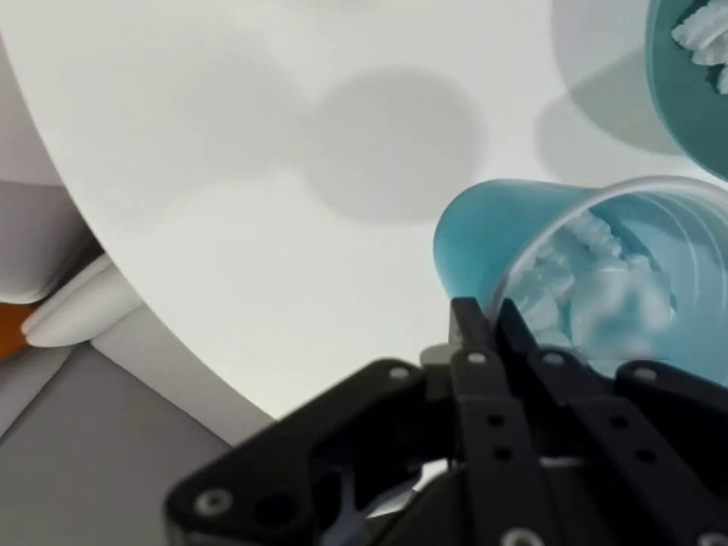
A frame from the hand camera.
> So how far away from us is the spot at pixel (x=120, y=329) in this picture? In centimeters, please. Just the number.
91.4
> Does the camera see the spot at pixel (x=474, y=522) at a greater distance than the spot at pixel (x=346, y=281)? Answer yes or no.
No.
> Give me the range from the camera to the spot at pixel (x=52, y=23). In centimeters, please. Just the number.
34.1
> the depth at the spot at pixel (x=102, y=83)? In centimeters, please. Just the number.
35.9
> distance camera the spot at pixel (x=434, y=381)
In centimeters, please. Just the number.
12.7
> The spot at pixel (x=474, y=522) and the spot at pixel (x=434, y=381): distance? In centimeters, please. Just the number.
5.6
